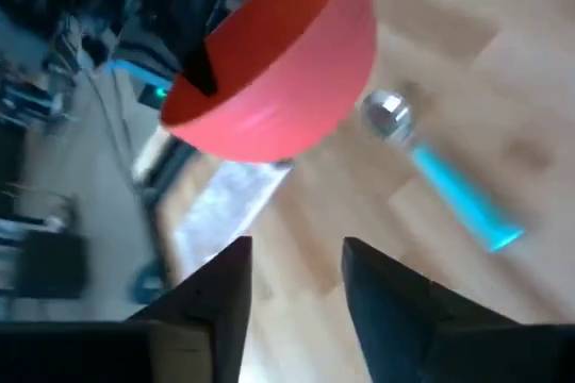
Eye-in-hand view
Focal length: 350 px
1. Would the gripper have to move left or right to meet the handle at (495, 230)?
right
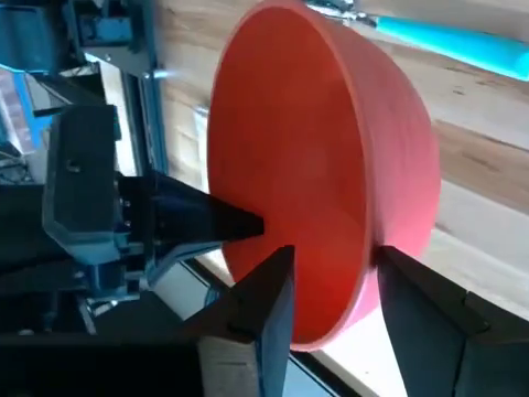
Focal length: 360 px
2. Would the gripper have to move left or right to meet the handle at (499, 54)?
right
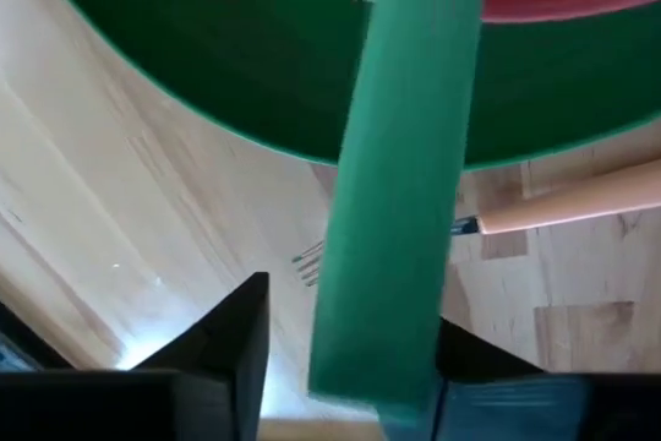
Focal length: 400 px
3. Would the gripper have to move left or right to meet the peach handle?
right
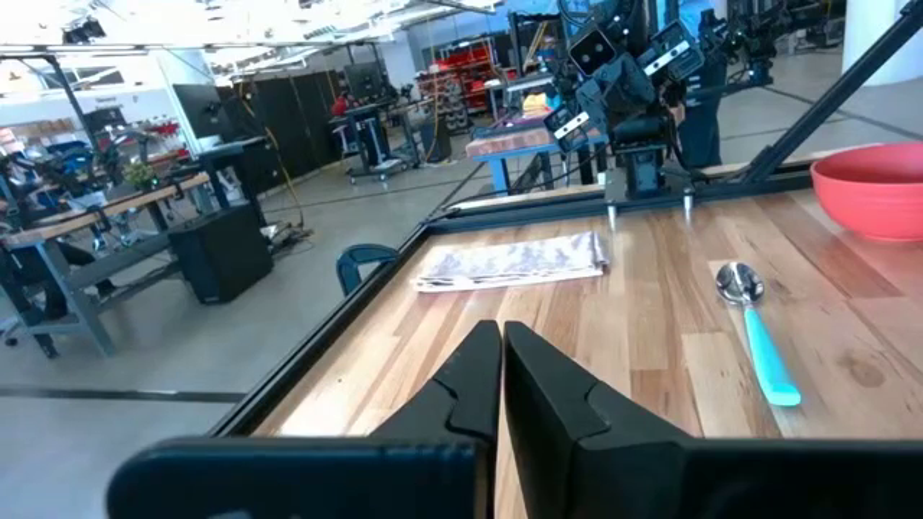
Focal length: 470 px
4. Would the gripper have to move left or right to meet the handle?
right
